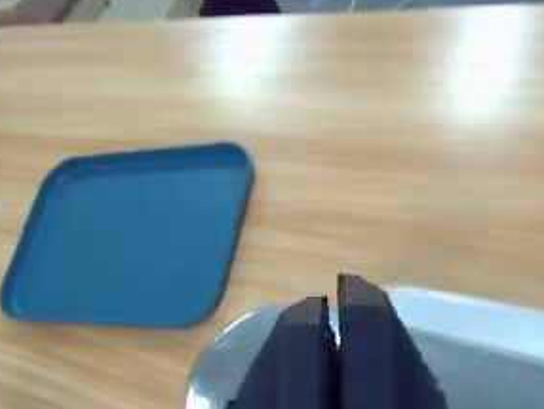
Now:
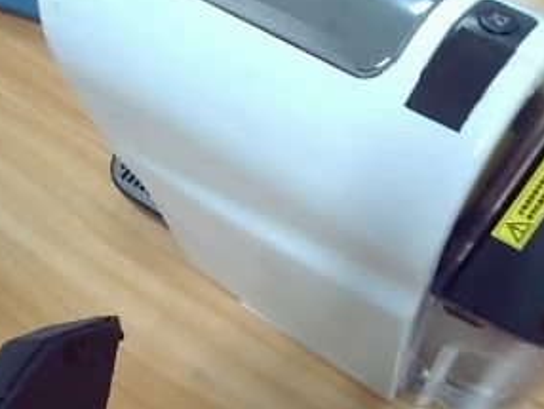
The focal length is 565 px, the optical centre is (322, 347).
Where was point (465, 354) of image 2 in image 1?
out of view
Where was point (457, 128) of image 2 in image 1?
out of view
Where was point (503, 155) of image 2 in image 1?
out of view
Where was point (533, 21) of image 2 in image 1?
out of view
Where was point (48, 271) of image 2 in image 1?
out of view
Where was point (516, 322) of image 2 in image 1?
out of view
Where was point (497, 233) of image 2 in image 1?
out of view
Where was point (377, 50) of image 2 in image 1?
out of view
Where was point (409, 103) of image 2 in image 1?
out of view
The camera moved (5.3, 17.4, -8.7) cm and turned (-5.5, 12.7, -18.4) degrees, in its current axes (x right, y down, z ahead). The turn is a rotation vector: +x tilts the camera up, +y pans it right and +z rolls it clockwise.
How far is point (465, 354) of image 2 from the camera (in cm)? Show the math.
Match in image 1: out of view, so can't triangulate
Estimated depth ≈ 23.7 cm
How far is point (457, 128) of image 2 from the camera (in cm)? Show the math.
Match in image 1: out of view, so can't triangulate
Estimated depth ≈ 16.8 cm
